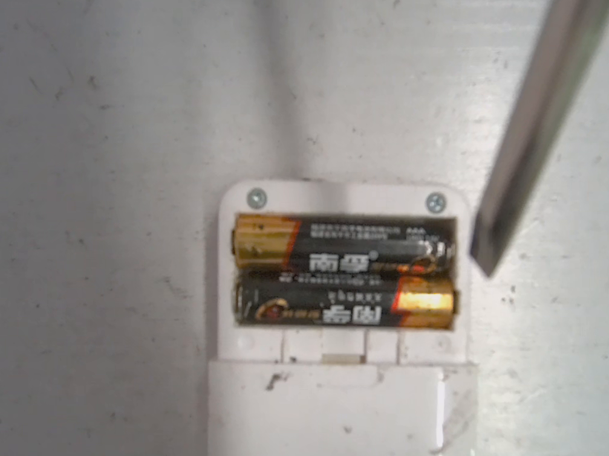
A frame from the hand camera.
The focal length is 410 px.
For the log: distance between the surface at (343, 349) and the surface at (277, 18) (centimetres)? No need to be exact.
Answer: 7
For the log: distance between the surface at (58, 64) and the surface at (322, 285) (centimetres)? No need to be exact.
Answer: 8
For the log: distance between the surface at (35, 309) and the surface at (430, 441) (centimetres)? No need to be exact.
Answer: 9
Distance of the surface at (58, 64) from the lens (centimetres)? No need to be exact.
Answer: 10
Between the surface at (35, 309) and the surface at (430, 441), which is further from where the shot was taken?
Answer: surface at (35, 309)
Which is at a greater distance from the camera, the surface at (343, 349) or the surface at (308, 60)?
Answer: surface at (308, 60)
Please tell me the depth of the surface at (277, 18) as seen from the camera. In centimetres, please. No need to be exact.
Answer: 10
